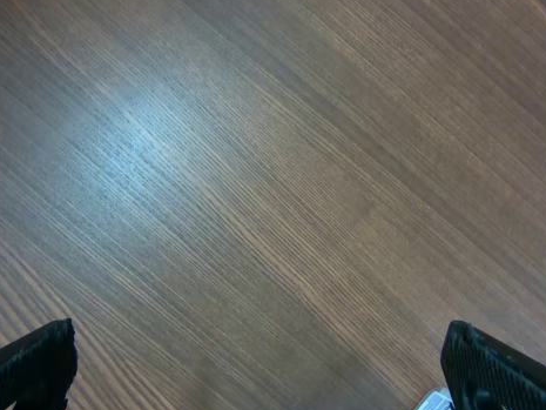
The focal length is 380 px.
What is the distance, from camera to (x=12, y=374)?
7.1 cm

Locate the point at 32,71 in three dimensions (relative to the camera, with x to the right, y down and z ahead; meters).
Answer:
(-0.189, -0.105, 0.291)

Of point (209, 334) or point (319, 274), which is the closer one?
point (209, 334)

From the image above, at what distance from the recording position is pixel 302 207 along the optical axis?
1.028 ft

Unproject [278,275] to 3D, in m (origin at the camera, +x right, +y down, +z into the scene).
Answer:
(0.004, 0.055, 0.301)

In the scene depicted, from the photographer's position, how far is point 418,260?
0.32 m

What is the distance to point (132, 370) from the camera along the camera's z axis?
0.27m

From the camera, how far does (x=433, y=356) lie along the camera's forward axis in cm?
31.4

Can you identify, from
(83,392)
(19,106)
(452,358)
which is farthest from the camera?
(19,106)

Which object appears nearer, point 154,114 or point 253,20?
point 154,114

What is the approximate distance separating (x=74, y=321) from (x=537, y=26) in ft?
1.64

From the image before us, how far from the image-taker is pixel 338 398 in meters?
0.29

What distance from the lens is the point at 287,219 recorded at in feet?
1.02

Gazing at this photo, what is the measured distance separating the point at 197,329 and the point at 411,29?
0.33 metres

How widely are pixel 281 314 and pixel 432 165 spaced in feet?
0.61

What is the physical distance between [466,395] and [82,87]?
317 mm

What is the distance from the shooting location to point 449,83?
35.8 cm

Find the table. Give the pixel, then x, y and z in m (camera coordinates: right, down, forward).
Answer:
(237, 169), at (-0.029, -0.028, 0.309)
